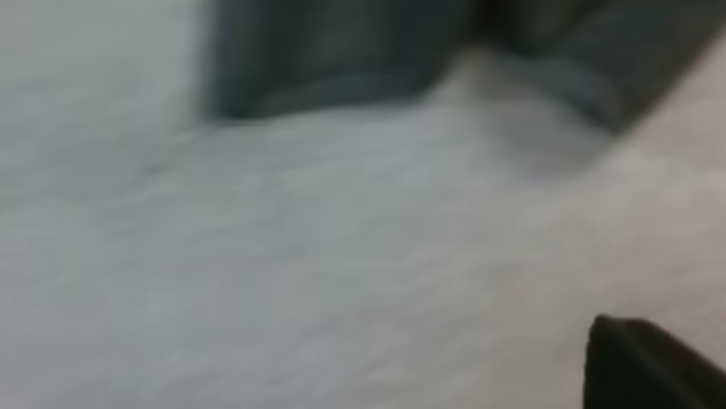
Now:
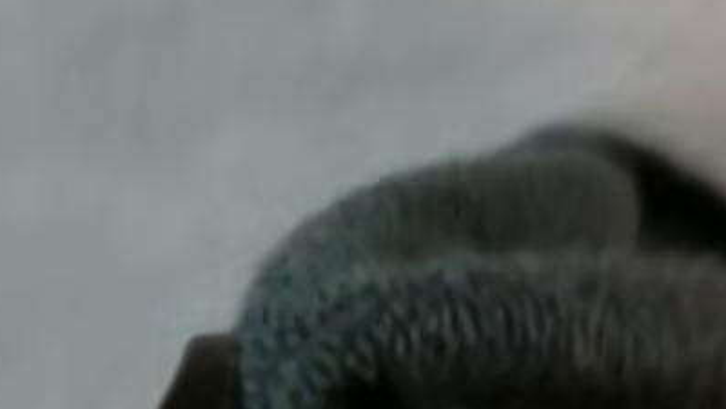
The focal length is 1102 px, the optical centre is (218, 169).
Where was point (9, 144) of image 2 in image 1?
out of view
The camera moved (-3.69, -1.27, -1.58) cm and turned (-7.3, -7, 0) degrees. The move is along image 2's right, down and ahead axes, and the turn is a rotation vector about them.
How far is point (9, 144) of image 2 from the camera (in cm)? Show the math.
Same point in image 1: out of view, so can't triangulate
Depth by eye ≈ 43.9 cm
